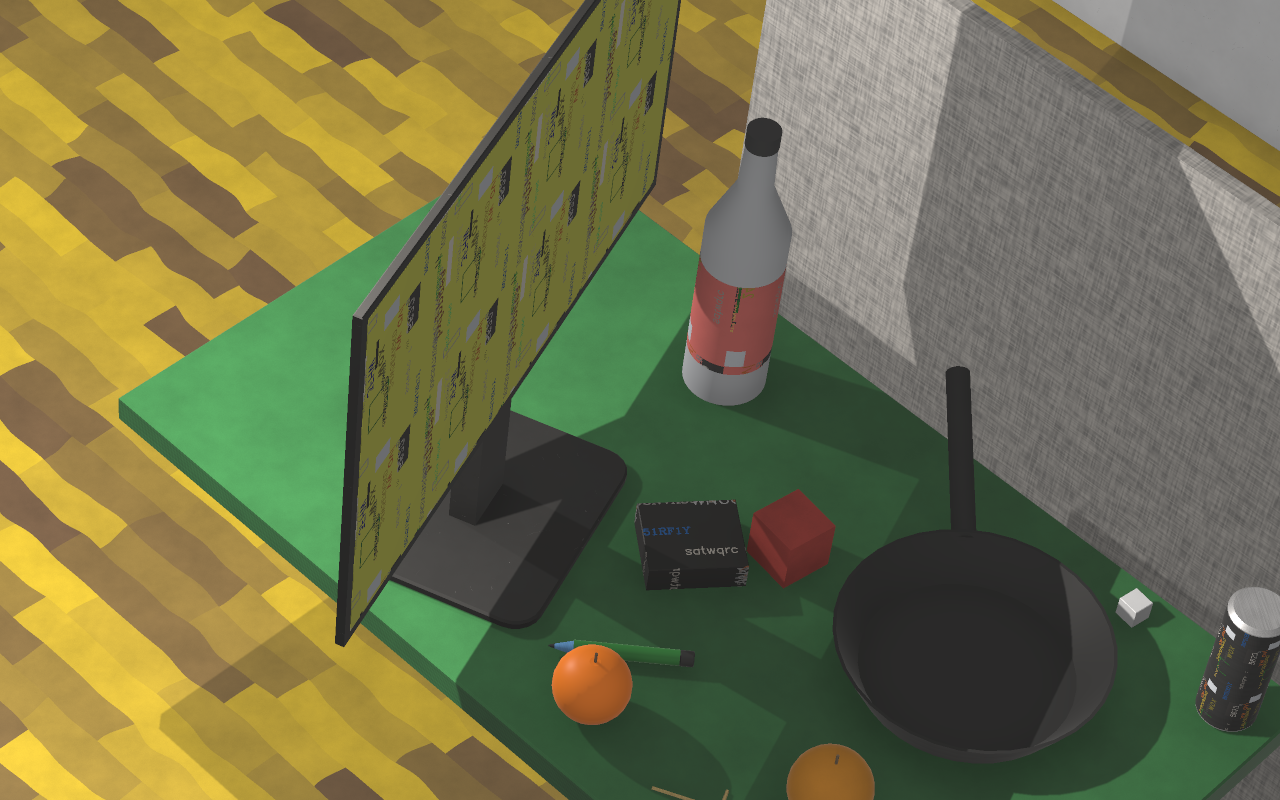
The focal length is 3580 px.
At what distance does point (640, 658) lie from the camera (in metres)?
2.98

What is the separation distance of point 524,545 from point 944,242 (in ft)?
2.47

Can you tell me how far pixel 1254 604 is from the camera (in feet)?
9.56

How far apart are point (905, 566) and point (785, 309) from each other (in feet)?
2.78

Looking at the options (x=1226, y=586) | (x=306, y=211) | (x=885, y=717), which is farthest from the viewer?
(x=306, y=211)

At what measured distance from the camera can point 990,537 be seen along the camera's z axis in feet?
10.04

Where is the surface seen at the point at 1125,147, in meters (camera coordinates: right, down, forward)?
(0.456, -0.237, 3.355)

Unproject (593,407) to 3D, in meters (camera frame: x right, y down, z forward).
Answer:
(-0.041, 0.007, 3.176)

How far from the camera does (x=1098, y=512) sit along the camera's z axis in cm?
365.4

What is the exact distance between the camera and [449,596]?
9.842 feet

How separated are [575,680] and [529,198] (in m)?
0.40

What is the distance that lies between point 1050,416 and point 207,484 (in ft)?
3.15

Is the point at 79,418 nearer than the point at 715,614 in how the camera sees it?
No

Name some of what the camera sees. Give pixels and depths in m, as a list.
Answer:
- marker (637, 653): 2.975 m
- block (1134, 607): 3.051 m

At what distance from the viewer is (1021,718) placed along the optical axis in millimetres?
2978

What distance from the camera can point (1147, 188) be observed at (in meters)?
3.36

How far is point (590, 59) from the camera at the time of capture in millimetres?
2810
